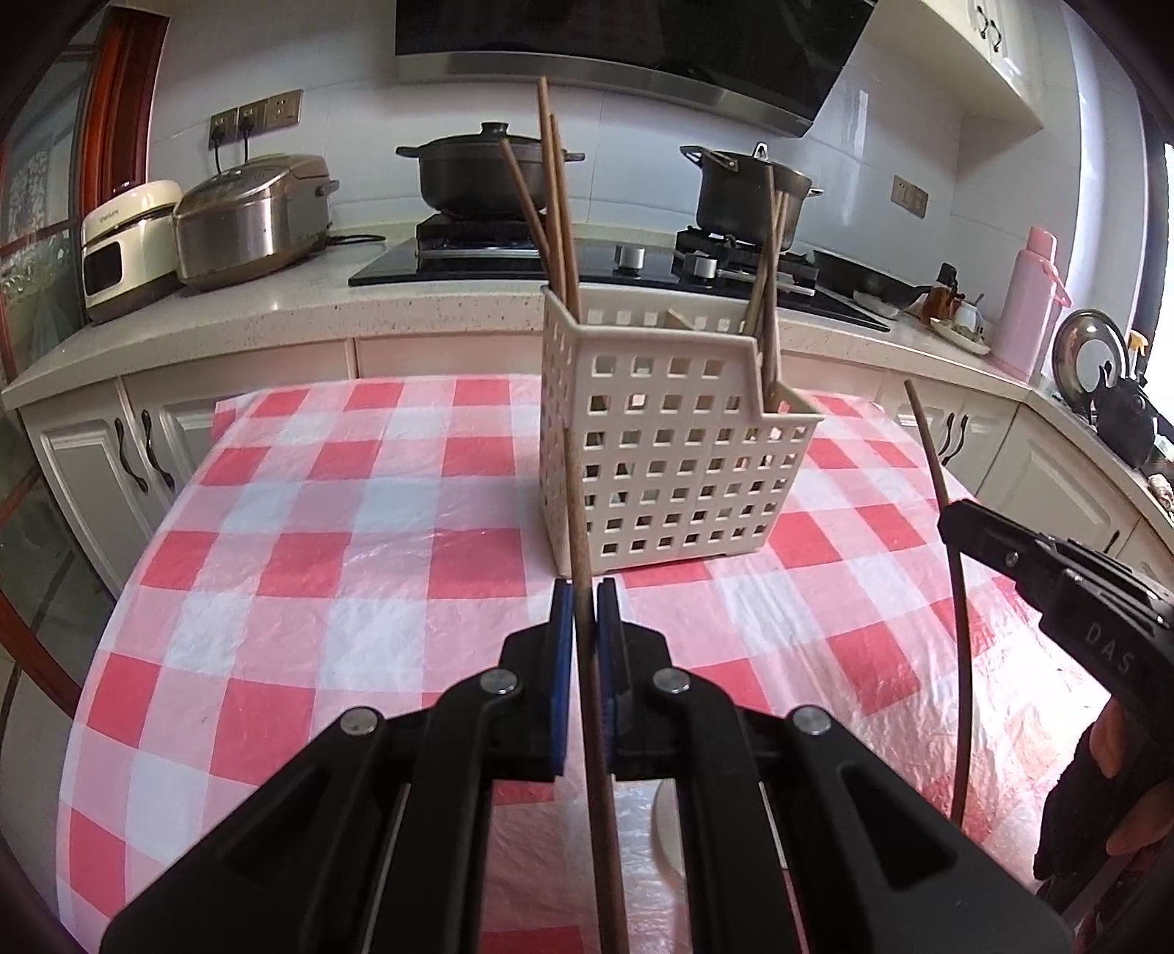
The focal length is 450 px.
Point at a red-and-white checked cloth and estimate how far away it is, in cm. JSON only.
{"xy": [356, 548], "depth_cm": 25.8}
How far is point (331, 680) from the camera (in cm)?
18.4
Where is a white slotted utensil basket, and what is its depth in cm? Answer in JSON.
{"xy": [687, 465], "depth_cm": 22.7}
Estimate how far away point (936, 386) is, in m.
0.620
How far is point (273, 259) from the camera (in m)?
0.525
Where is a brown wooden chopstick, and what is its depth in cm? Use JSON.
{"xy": [960, 588], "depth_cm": 13.7}
